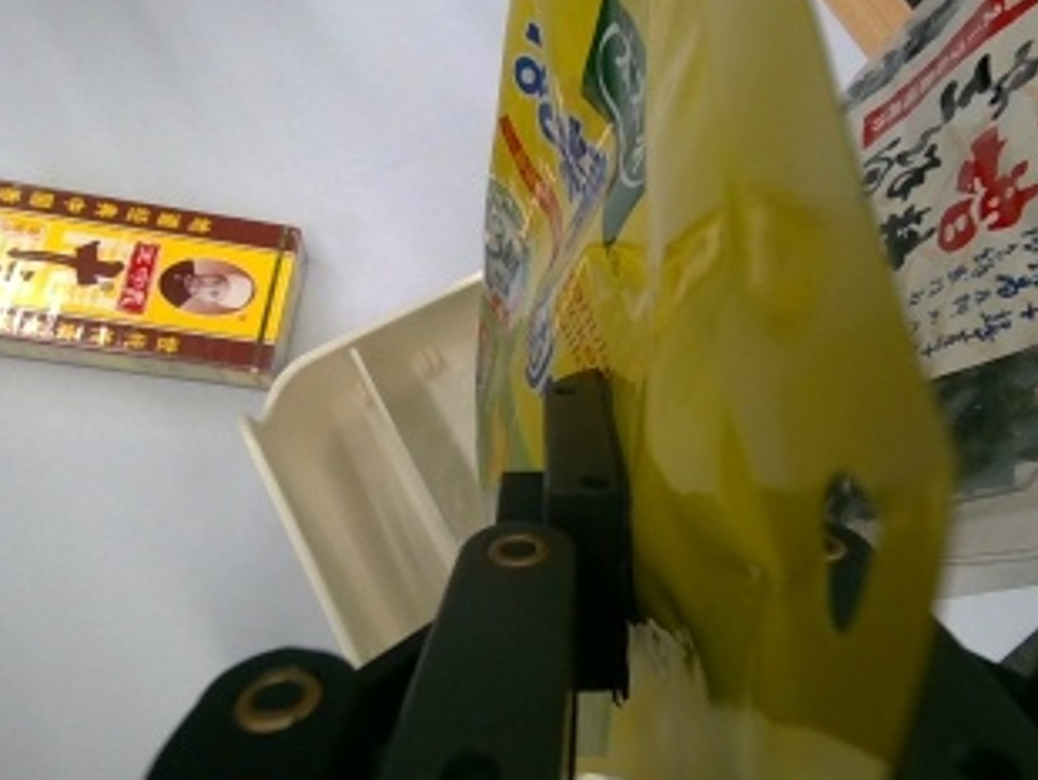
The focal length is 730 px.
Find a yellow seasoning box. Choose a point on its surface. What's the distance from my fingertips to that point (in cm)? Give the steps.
Where the fingertips would meet: pixel (618, 420), depth ~ 11.2 cm
Yellow seasoning box: pixel (61, 276), depth ~ 25.4 cm
Forward = object depth - fingertip depth = 25.4 - 11.2 = 14.2 cm
Right of the fingertips ~ -18.4 cm
Down from the fingertips ~ -4.2 cm
Total distance = sqrt(forward**2 + right**2 + down**2) = sqrt(14.2**2 + (-18.4)**2 + (-4.2)**2) = 23.6 cm
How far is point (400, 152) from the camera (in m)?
0.321
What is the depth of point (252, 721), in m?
0.057
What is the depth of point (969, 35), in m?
0.178
